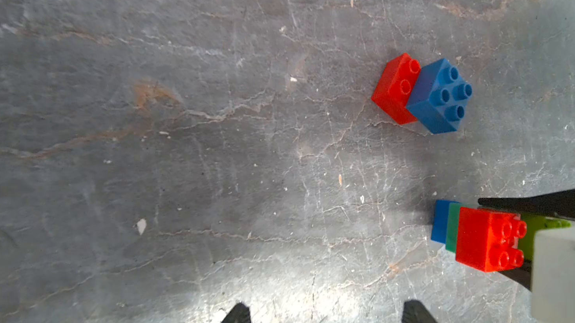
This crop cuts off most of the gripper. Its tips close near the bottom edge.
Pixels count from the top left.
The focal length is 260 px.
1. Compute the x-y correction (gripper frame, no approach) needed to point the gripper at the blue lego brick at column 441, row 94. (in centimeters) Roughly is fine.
7 cm right and 6 cm up.
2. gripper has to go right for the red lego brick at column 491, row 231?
Yes.
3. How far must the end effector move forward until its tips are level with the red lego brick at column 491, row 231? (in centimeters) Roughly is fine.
6 cm.
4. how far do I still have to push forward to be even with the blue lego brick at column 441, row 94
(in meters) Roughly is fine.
0.10 m.
